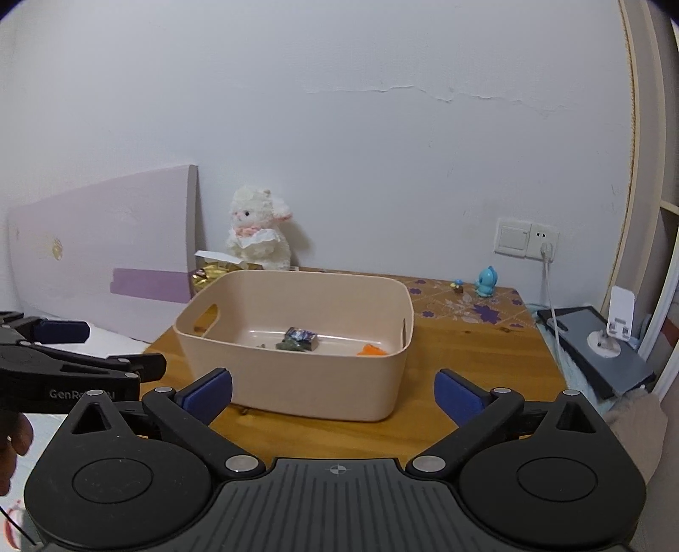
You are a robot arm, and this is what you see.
| point x=406, y=370 → the beige plastic bin at x=306, y=387 length (centimetres) | 19.1 |
| wooden table (x, y) | x=475, y=361 |
| line length point x=253, y=302 to the dark printed packet at x=302, y=336 (centimetres) | 10.5 |
| white plush lamb (x, y) | x=259, y=234 |
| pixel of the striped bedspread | Not in view. |
